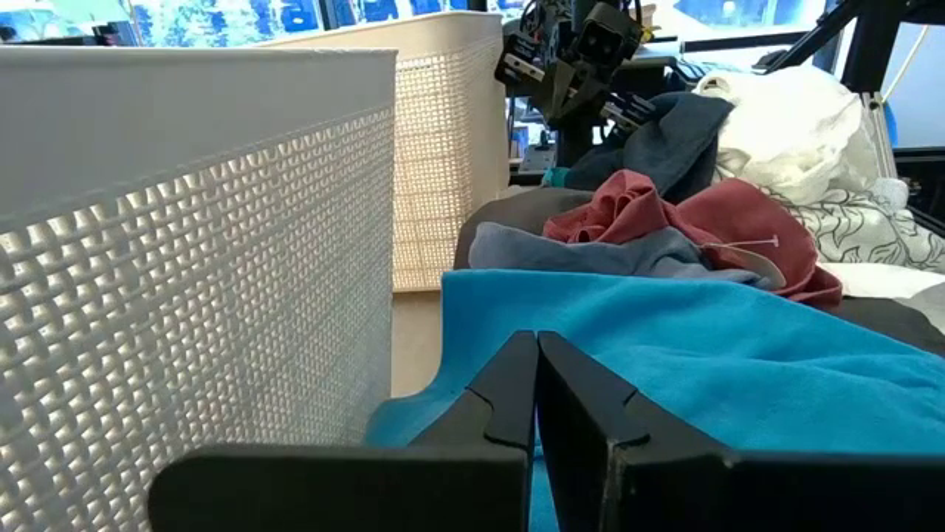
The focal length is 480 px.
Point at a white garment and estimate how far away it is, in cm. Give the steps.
Location: (795, 141)
Opposite edges: (719, 147), (866, 113)
Span in the image = sqrt((866 - 719)^2 + (147 - 113)^2) = 151 px
Actual span ≈ 13.8 cm
Depth = focal length * actual span / span in the image = 480 * 13.8 / 151 = 43.9 cm
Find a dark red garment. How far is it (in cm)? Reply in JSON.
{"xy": [730, 215], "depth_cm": 32.1}
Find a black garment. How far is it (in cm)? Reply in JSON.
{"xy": [668, 152], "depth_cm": 46.1}
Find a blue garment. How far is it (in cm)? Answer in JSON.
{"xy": [789, 382], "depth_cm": 19.3}
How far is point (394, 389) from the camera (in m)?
0.339
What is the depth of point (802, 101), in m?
0.451
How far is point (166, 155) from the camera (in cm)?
10.6
